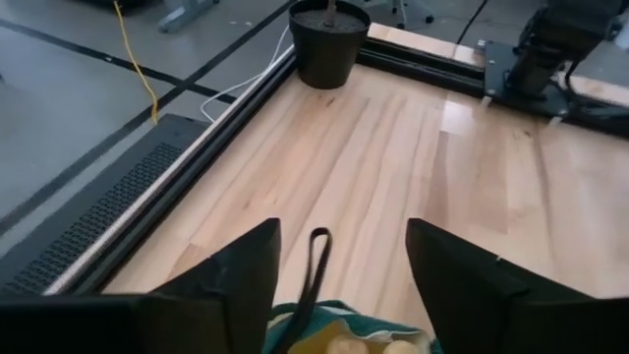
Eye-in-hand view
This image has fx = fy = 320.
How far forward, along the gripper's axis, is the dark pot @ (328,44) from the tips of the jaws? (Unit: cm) 37.3 cm
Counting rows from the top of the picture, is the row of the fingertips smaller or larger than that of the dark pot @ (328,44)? larger
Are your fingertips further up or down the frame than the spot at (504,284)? up
